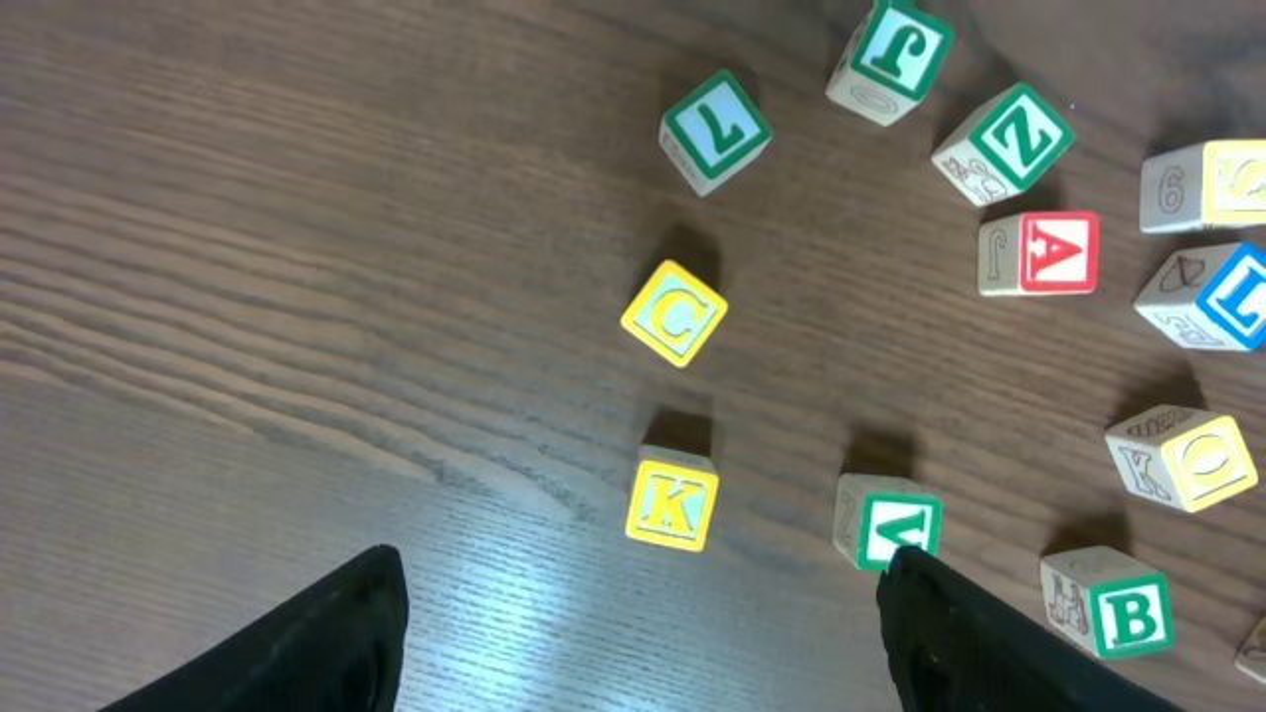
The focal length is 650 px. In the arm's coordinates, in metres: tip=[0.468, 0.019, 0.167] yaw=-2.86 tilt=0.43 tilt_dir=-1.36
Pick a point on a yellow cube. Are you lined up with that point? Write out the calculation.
Yellow cube: at (675, 315)
Spot straight below the gripper: (623, 428)
Error right in the image ≈ 0.018 m
Error up in the image ≈ 0.046 m
Image right, in the arm's axes = (cos(yaw), sin(yaw)) = (cos(-2.86), sin(-2.86)) = (-0.961, -0.278)
Image up, in the arm's axes = (-sin(yaw), cos(yaw)) = (0.278, -0.961)
Move = error right × image right + error up × image up = 0.018 × (-0.961, -0.278) + 0.046 × (0.278, -0.961) = (-0.005, -0.049) m
Goal = tip + move = (0.468, 0.019) + (-0.005, -0.049) = (0.463, -0.030) m
Length of the move = √((-0.005)² + (-0.049)²) = 0.049 m
Lined up (within 0.02 m)? 0.049 ≥ 0.02, so no
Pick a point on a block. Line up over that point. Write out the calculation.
Block: at (1104, 592)
Spot straight below the gripper: (623, 428)
Error right in the image ≈ 0.183 m
Error up in the image ≈ -0.058 m
Image right, in the arm's axes = (cos(yaw), sin(yaw)) = (cos(-2.86), sin(-2.86)) = (-0.961, -0.278)
Image up, in the arm's axes = (-sin(yaw), cos(yaw)) = (0.278, -0.961)
Move = error right × image right + error up × image up = 0.183 × (-0.961, -0.278) + (-0.058) × (0.278, -0.961) = (-0.192, 0.005) m
Goal = tip + move = (0.468, 0.019) + (-0.192, 0.005) = (0.276, 0.024) m
Length of the move = √((-0.192)² + 0.005²) = 0.192 m
Lined up to begin with (within 0.02 m)? 0.192 ≥ 0.02, so no
